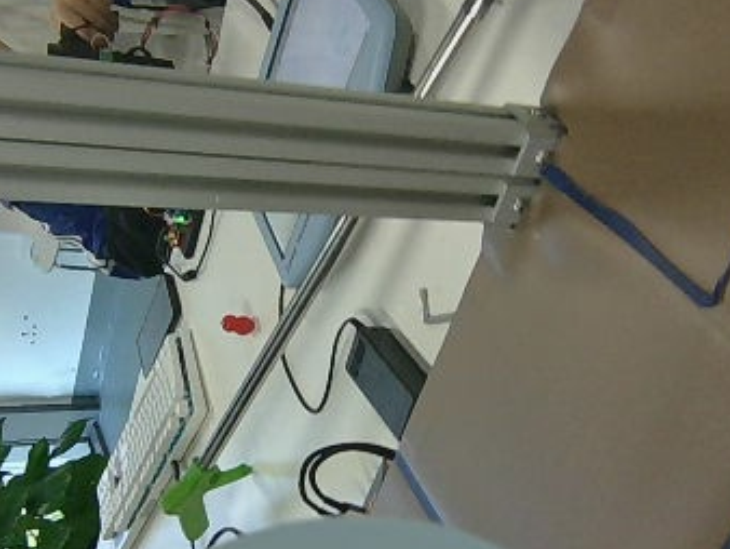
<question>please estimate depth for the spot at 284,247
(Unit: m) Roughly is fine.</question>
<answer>1.00</answer>
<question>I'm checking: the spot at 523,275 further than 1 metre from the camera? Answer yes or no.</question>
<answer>no</answer>
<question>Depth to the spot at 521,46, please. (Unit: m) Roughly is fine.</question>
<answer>0.73</answer>
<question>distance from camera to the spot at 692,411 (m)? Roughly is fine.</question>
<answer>0.50</answer>
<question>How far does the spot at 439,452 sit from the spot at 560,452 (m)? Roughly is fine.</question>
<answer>0.12</answer>
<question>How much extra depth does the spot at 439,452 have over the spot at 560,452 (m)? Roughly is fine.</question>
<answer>0.10</answer>
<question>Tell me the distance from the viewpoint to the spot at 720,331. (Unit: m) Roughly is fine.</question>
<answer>0.49</answer>
